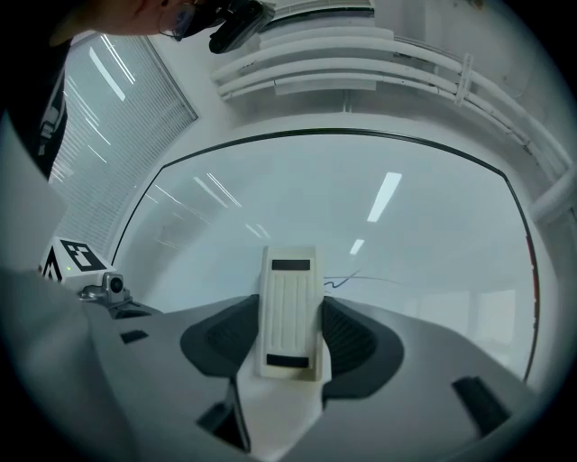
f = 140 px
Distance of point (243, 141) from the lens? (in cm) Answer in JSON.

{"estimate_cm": 27.2}

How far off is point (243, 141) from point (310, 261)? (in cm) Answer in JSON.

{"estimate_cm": 30.7}

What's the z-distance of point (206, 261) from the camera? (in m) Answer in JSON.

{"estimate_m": 0.176}

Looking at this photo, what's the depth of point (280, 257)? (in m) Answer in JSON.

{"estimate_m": 0.104}

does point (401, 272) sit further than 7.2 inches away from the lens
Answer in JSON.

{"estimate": false}

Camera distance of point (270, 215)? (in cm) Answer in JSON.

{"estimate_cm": 17.9}

